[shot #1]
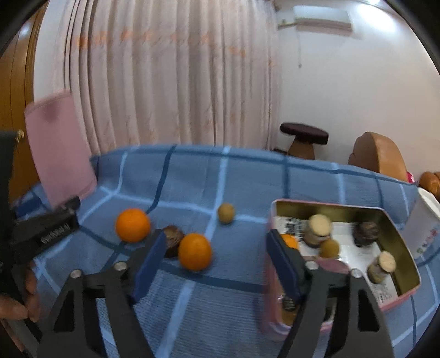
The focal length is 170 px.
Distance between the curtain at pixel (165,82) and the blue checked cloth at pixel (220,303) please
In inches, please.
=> 47.0 in
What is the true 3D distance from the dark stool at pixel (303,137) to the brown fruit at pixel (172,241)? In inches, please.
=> 75.9 in
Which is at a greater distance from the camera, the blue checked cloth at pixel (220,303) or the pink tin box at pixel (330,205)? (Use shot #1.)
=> The pink tin box
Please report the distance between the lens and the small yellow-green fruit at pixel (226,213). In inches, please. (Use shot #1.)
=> 8.7 in
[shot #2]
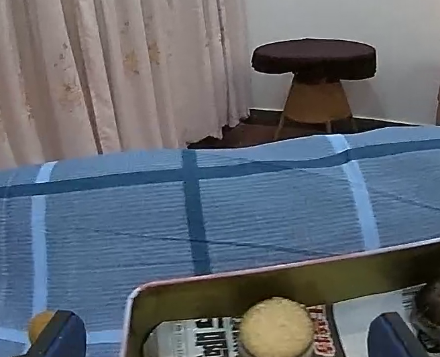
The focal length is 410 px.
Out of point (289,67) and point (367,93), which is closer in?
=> Point (289,67)
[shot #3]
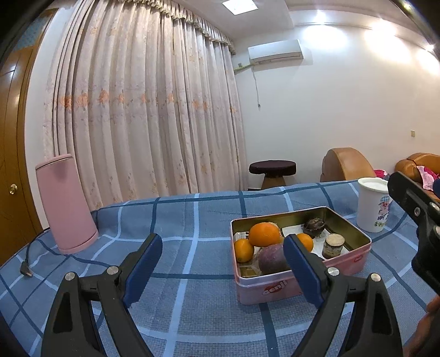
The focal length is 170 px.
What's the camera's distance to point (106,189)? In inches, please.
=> 36.1 in
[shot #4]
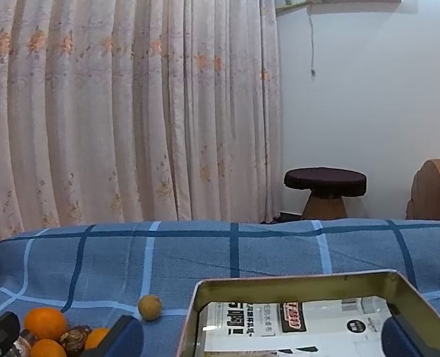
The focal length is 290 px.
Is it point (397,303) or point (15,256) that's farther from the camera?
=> Point (15,256)
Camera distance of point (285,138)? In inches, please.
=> 102.7 in
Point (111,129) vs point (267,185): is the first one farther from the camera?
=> No
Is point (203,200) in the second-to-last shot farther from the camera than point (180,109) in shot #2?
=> No
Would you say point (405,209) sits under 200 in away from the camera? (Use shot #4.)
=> Yes
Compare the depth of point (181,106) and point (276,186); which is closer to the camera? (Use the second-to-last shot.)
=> Point (181,106)
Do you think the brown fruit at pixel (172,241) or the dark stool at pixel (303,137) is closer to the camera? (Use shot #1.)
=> The brown fruit
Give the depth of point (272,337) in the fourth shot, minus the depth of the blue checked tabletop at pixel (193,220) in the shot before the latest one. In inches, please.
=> -5.7 in
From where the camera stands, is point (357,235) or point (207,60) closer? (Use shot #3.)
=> Point (357,235)
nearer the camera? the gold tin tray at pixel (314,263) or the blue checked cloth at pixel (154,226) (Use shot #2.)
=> The gold tin tray
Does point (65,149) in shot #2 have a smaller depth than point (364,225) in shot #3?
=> No
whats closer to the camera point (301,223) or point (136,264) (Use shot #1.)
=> Point (136,264)
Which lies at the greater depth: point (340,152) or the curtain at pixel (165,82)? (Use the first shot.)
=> Point (340,152)
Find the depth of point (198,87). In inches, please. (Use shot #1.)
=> 44.1 in
